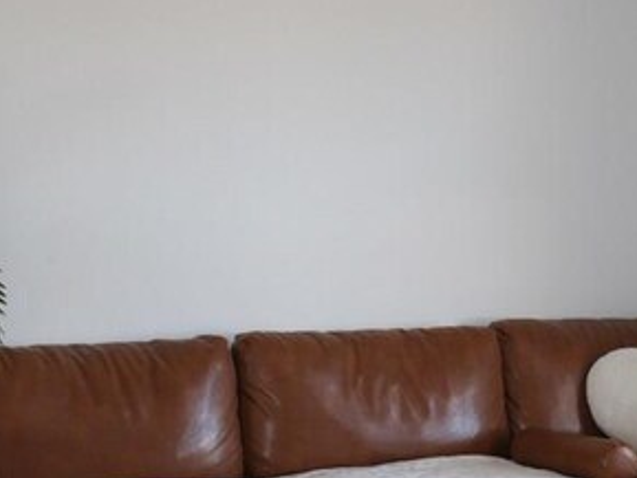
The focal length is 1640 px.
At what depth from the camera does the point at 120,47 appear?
4.77 meters

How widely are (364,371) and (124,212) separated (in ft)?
2.82

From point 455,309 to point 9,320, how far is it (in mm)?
1492

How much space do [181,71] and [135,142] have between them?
0.26 meters

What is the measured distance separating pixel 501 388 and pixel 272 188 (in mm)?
967

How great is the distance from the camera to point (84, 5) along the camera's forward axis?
4.72 meters

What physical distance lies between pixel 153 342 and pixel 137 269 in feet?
0.78

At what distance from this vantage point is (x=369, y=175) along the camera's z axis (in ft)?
17.0

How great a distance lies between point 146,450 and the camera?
4515 mm

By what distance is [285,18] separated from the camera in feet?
16.4

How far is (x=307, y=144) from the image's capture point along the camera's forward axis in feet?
16.6

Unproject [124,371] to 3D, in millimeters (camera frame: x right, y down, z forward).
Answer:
(-536, 366, 4571)

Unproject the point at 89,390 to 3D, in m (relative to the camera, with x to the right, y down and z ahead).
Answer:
(-0.62, 0.41, 4.49)

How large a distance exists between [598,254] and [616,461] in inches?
47.8

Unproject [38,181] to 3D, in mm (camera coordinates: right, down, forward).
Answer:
(-786, -161, 4665)

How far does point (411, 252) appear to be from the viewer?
5265 millimetres

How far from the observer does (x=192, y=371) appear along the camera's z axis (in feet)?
15.3

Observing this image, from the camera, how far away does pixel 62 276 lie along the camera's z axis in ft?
15.5

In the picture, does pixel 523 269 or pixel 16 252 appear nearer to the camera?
pixel 16 252
